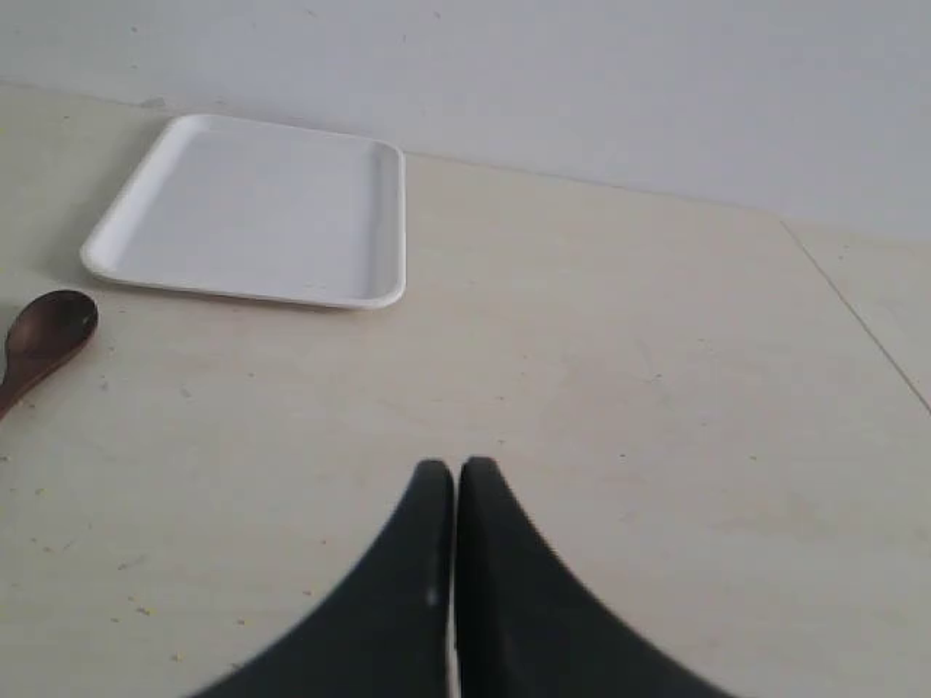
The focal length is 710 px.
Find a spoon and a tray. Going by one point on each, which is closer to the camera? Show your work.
Spoon: at (40, 343), depth ~ 36.8 cm
Tray: at (256, 211), depth ~ 52.9 cm
Depths: 36.8 < 52.9
Closer to the camera: spoon
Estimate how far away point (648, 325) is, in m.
0.51
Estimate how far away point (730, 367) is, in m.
0.48
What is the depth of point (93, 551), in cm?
29.1
